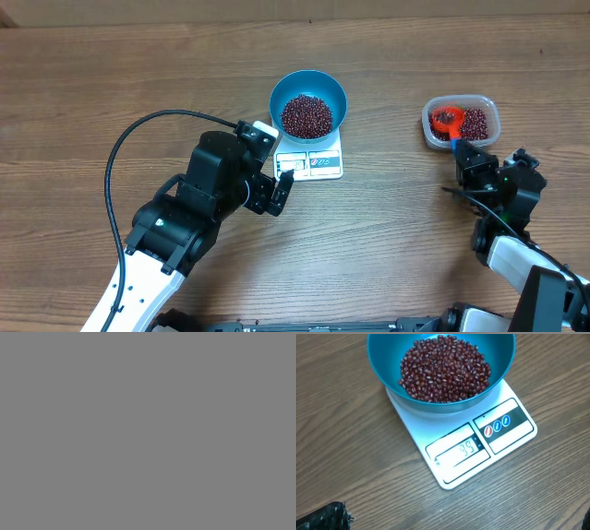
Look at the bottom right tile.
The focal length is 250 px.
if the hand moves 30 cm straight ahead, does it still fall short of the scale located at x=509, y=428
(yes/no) No.
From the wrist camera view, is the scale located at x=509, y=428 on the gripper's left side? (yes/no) No.
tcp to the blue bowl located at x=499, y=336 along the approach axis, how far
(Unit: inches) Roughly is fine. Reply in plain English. The fingertips would come level with the blue bowl located at x=499, y=336 after a forward move of 11 in.
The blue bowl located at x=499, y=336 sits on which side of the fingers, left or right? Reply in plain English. In the photo, the blue bowl located at x=499, y=336 is found to the right of the gripper.
